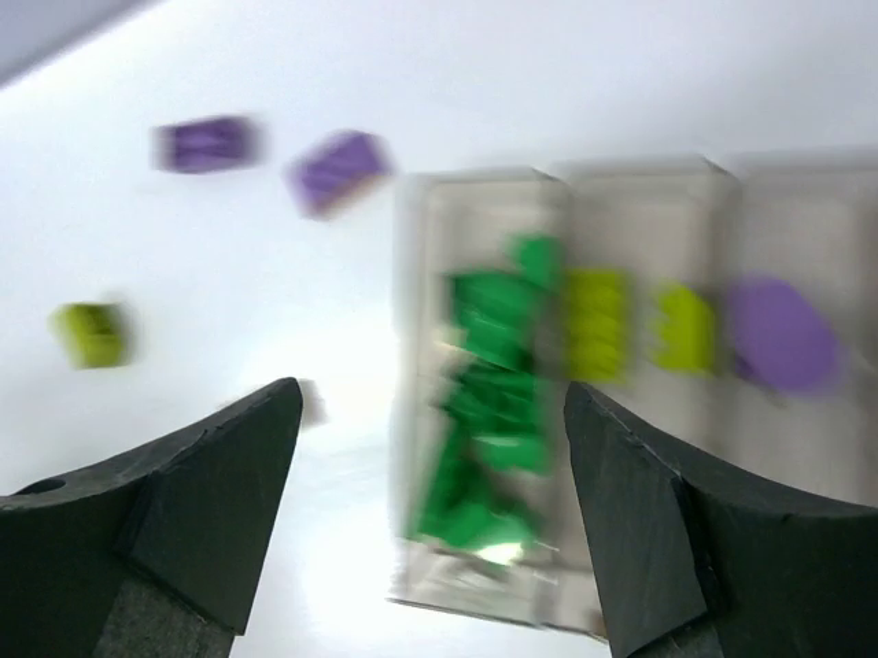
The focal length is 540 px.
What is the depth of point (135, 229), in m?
0.41
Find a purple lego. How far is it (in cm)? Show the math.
Position in the image: (324, 177)
Endpoints: (299, 191), (376, 146)
Size in the image = √((376 - 299)² + (191 - 146)²) = 89 px
Real size ≈ 5.9 cm
Distance = focal length · real size / size in the image = 540 · 5.9 / 89 = 35.8 cm
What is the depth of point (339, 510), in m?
0.36
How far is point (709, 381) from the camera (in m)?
0.30
